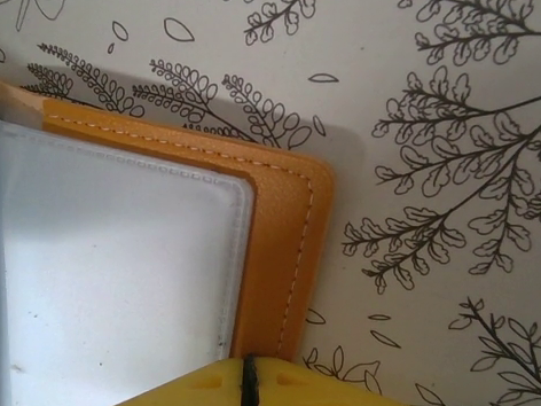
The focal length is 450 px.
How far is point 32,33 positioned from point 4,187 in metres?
0.034

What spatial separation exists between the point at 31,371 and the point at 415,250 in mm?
92

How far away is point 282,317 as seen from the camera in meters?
0.085

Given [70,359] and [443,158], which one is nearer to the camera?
[443,158]

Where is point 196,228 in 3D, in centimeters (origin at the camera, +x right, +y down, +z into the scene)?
(-1.4, 0.5, 8.2)

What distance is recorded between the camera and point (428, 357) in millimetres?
83

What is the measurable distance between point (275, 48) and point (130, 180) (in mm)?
36

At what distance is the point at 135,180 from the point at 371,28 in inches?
1.92

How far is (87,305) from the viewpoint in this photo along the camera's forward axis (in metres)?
0.093

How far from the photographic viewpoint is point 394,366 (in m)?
0.085

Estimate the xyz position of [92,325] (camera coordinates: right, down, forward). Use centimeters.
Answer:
(-3.9, 2.6, 9.4)

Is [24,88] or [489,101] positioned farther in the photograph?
[24,88]

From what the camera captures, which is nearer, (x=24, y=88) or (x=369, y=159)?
(x=369, y=159)

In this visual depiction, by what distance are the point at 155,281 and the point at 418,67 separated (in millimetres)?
61

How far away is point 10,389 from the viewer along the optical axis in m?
0.108

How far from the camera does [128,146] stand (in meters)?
0.084

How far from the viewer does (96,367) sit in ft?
0.319

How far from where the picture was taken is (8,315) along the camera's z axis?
0.100 m

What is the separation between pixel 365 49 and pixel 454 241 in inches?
1.38

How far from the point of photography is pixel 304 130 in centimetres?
8.0

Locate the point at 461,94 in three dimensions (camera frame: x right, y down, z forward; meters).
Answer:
(0.030, -0.017, 0.071)
